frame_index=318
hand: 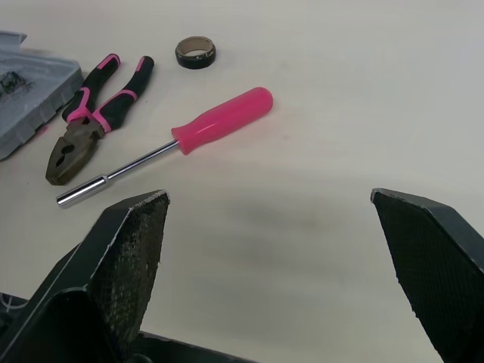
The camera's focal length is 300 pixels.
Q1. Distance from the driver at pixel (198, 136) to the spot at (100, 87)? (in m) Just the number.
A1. 0.126

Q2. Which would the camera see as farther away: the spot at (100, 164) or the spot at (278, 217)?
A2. spot at (100, 164)

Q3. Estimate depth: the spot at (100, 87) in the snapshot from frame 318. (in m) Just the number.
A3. 0.274

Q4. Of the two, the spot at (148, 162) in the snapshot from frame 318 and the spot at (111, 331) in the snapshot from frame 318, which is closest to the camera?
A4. spot at (111, 331) in the snapshot from frame 318

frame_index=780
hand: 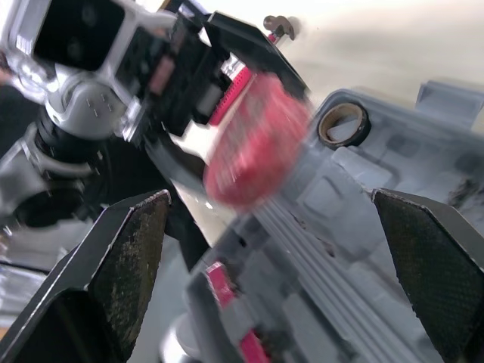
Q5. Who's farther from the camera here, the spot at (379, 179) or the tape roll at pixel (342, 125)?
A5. tape roll at pixel (342, 125)

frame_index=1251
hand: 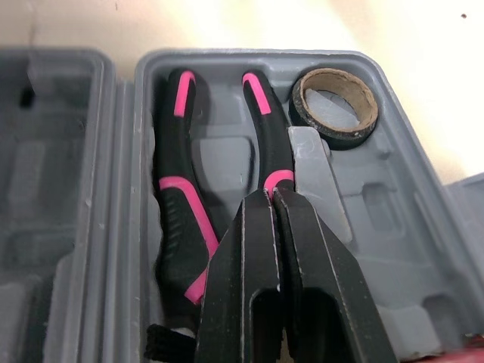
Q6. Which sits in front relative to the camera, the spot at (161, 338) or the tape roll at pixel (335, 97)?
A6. spot at (161, 338)

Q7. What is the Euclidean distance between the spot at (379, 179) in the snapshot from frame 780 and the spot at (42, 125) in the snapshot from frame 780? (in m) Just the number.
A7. 0.271

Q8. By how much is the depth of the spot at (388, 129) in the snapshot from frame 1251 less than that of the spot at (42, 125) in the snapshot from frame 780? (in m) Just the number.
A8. 0.112

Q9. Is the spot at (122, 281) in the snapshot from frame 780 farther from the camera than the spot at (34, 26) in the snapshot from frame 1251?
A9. no

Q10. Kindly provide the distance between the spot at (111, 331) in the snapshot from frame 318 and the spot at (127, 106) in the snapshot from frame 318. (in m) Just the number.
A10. 0.226

